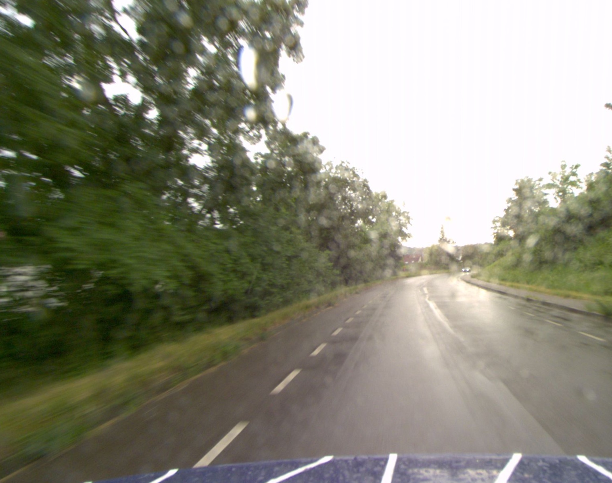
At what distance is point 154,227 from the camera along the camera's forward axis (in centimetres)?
742

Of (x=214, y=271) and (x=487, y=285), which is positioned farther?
(x=487, y=285)

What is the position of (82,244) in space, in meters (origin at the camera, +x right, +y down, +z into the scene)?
(-2.80, 0.08, 5.71)

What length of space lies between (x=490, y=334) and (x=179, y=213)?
861 cm

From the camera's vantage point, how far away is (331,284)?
25281 millimetres

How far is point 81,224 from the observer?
6.31 m

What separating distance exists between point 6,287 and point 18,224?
83 centimetres

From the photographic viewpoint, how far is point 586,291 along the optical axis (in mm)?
13533

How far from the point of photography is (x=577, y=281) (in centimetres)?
1572

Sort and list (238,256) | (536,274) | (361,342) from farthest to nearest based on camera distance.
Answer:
(536,274) > (238,256) > (361,342)

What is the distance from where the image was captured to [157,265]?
21.1 feet

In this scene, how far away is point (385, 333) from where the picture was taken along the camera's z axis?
8837mm

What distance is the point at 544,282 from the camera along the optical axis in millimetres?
18926

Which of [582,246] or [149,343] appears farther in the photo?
[582,246]

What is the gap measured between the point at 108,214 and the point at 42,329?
90.6 inches

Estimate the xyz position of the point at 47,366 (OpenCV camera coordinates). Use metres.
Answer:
(-3.37, 1.73, 5.88)

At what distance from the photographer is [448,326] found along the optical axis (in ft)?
30.8

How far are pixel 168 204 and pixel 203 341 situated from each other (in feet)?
16.8

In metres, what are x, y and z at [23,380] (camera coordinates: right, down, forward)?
(-3.50, 1.83, 5.64)

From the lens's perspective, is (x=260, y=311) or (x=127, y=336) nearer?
(x=127, y=336)

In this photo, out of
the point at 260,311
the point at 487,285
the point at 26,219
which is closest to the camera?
the point at 26,219

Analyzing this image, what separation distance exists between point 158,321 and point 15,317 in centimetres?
218

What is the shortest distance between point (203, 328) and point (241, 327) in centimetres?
91
